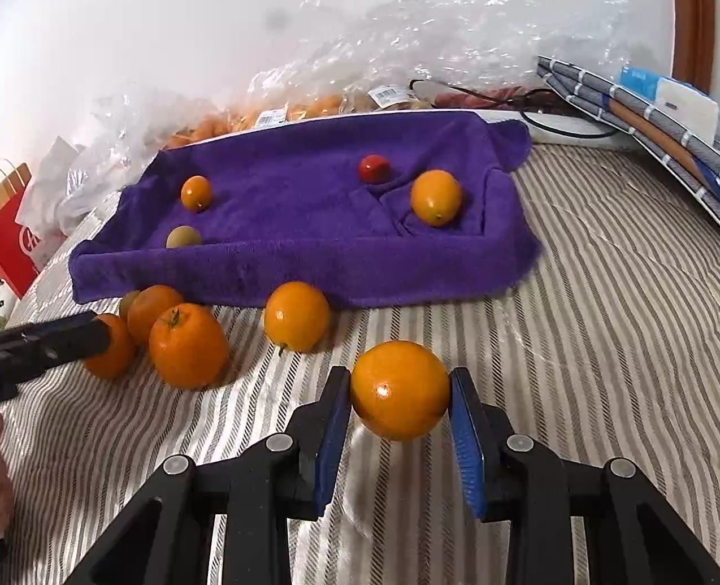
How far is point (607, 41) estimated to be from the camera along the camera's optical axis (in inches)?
11.62

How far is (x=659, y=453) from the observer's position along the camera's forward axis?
0.092 meters

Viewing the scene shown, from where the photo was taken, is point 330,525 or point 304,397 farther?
point 304,397

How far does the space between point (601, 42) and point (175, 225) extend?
0.575 m

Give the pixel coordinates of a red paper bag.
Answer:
(9, 238)

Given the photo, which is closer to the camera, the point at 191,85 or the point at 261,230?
the point at 261,230

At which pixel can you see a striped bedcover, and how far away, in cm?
(647,356), 12.4 cm

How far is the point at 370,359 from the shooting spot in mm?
110

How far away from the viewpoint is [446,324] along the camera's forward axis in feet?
0.544

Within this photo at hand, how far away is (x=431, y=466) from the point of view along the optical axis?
0.118 m

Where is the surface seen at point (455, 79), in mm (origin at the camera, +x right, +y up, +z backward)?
(99, 235, -322)

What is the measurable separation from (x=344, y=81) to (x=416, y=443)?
1.418 ft

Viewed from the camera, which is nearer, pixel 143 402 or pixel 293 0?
pixel 143 402

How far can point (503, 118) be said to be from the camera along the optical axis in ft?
0.948

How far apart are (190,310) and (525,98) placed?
0.374 meters

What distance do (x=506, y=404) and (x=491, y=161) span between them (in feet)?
0.512

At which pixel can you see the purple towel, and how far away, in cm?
(303, 221), 24.5 cm

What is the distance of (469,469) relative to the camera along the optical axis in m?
0.075

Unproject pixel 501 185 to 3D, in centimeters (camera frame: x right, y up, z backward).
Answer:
(8.0, 6.2, -18.1)

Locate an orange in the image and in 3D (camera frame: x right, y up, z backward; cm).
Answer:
(400, 390), at (1.2, -2.9, -10.1)

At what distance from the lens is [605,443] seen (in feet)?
0.342
